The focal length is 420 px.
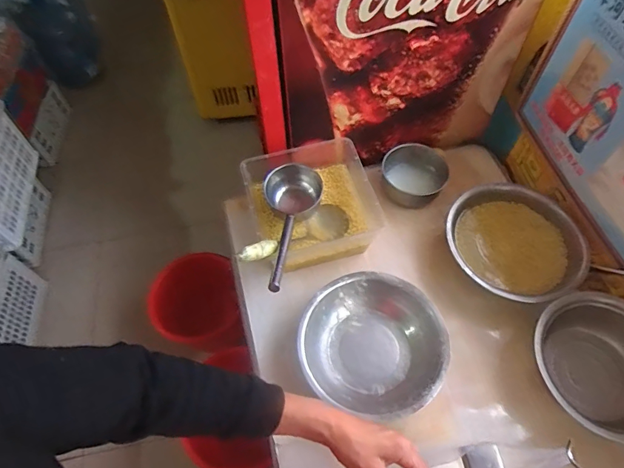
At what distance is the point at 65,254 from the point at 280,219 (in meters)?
1.138

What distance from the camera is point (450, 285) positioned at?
104.6 centimetres

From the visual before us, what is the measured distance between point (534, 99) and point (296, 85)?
2.130 feet

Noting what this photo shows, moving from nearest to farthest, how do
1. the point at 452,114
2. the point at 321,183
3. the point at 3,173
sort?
the point at 321,183
the point at 452,114
the point at 3,173

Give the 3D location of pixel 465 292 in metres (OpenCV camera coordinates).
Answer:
(0.378, 0.144, 1.026)

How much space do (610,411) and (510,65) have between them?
2.693 ft

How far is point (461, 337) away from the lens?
96.4cm

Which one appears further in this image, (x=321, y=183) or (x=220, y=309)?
(x=220, y=309)

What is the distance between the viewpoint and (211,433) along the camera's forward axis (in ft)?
1.448

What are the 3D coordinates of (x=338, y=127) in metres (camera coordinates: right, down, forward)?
(0.072, -0.290, 1.127)

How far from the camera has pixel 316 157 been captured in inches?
44.28

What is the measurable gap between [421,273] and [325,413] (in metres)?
0.679

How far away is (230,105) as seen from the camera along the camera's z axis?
1909 mm

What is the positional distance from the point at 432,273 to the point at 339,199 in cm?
30.4

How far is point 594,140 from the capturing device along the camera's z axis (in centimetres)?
95.3

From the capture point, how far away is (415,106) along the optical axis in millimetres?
1113

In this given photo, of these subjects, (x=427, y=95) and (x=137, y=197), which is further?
(x=137, y=197)

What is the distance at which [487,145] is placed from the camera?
136.4 centimetres

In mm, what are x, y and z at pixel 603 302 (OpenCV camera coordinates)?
(628, 148, 897)

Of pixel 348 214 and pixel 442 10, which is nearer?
pixel 442 10

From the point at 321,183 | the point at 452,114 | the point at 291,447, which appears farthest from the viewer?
the point at 452,114

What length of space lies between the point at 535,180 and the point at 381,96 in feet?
1.717

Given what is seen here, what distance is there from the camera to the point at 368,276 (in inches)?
37.90
